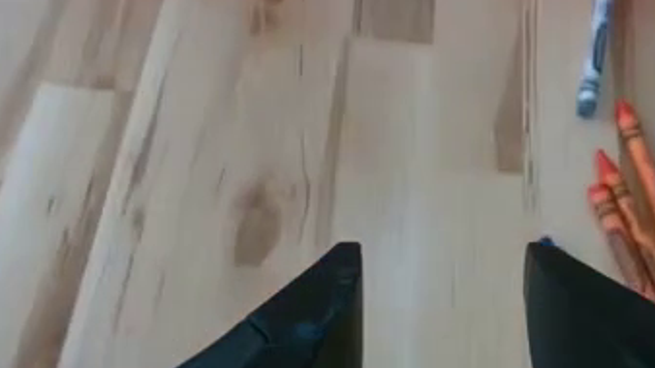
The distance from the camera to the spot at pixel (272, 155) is 27.8 cm.
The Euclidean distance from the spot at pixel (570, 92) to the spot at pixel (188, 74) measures 17.8 cm.
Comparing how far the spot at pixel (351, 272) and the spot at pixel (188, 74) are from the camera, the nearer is the spot at pixel (351, 272).
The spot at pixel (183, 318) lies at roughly 25.2 cm from the camera.
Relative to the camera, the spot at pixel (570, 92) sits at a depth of 28.5 cm.
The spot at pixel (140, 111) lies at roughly 28.8 cm from the camera.
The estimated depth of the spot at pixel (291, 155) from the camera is 27.7 cm.
